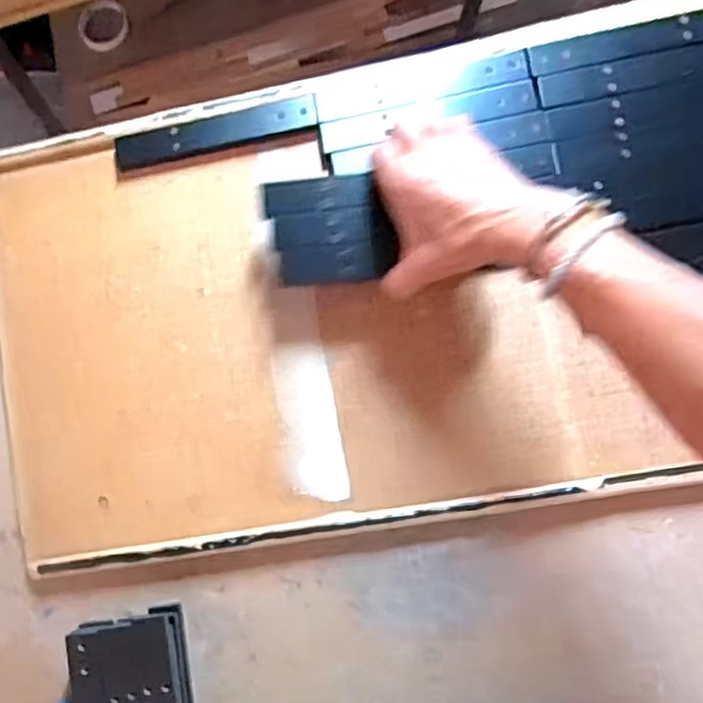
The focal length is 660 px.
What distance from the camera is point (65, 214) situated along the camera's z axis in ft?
2.00

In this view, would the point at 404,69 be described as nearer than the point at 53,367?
No

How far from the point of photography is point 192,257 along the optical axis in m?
0.61

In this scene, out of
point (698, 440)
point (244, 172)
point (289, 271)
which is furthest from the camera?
point (244, 172)

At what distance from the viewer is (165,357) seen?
0.59 m

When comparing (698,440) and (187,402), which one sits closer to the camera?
(698,440)

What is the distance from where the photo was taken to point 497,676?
57.2cm

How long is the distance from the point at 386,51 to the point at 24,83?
2.129 feet

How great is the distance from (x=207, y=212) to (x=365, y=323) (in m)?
0.18

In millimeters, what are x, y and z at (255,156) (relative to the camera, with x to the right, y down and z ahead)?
(-93, -179, 632)

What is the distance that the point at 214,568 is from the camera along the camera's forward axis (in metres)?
0.55

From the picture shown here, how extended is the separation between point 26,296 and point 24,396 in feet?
0.32

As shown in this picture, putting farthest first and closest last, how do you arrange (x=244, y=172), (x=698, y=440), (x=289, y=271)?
(x=244, y=172), (x=289, y=271), (x=698, y=440)

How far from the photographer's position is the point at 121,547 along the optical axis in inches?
21.67

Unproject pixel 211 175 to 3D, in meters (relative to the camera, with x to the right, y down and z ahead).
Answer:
(-0.134, -0.163, 0.626)

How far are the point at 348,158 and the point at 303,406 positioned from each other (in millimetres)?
227

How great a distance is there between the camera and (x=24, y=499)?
22.10 inches

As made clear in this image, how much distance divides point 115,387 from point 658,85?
1.788ft

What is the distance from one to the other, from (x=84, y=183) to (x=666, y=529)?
60.0 centimetres

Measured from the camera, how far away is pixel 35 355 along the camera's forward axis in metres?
0.58

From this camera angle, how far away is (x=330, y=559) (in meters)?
0.57

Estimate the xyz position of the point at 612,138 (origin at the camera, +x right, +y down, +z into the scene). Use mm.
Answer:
(217, -179, 645)

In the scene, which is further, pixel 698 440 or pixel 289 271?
pixel 289 271
